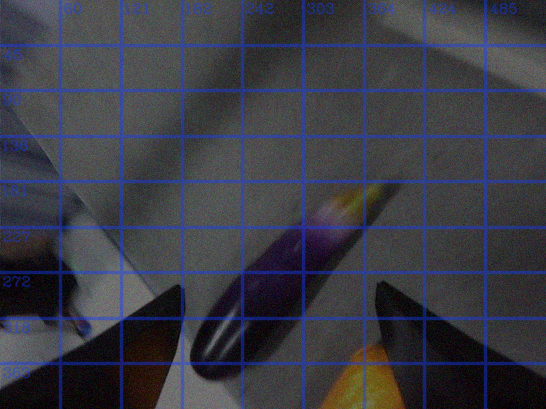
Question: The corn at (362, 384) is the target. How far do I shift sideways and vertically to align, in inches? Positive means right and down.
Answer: +2.0, +4.5

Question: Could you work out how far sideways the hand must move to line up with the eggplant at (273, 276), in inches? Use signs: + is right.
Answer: -0.2

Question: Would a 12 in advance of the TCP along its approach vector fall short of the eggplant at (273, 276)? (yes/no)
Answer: no

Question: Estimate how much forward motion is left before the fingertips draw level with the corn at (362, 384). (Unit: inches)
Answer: 2.9

